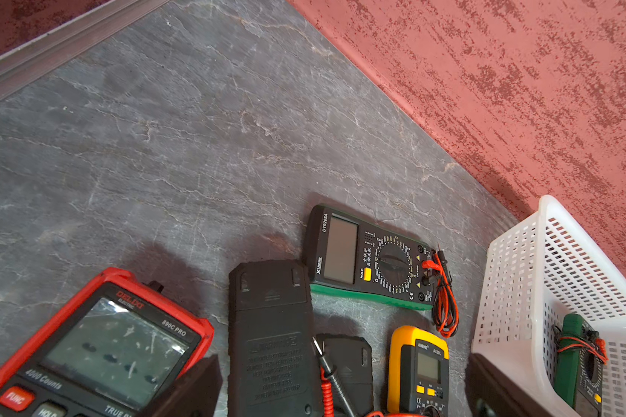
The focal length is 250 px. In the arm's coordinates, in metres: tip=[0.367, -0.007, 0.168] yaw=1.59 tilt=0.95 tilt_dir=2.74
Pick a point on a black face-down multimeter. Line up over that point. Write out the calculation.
Black face-down multimeter: pixel (271, 352)
Where the gripper would land: (266, 349)
Error right in the picture ≈ 0.004 m
Error up in the picture ≈ -0.002 m
Picture right, in the arm's axes = (cos(yaw), sin(yaw)) = (cos(1.59), sin(1.59)) = (-0.019, 1.000)
Picture up, in the arm's axes = (-sin(yaw), cos(yaw)) = (-1.000, -0.019)
Move = error right * picture right + error up * picture up = 0.004 * (-0.019, 1.000) + (-0.002) * (-1.000, -0.019) = (0.002, 0.004) m
New position = tip + move = (0.367, -0.007) + (0.002, 0.004) = (0.369, -0.003) m
Length of the move = sqrt(0.002^2 + 0.004^2) = 0.004 m
Lined up before moving (within 0.02 m)? 0.004 < 0.02, so yes
